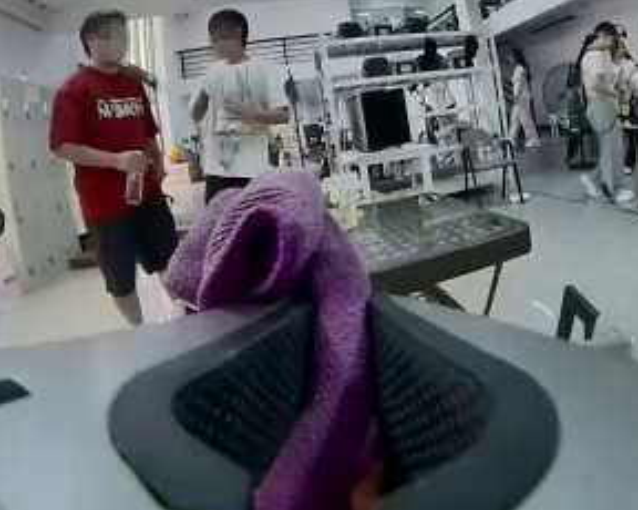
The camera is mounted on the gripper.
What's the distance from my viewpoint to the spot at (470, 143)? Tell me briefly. Approximately 2.96 m.
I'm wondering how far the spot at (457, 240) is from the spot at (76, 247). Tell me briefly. That's roughly 3.87 m.
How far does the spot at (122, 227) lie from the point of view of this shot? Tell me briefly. It's 1.41 m away.
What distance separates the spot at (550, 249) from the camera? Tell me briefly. The camera is 2.04 m from the spot at (550, 249).
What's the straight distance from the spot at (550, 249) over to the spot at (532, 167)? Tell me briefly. Roughly 2.73 m in a straight line.
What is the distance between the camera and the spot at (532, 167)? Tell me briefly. The depth is 4.07 m.
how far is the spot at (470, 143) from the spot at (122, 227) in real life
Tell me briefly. It comes to 2.98 m.
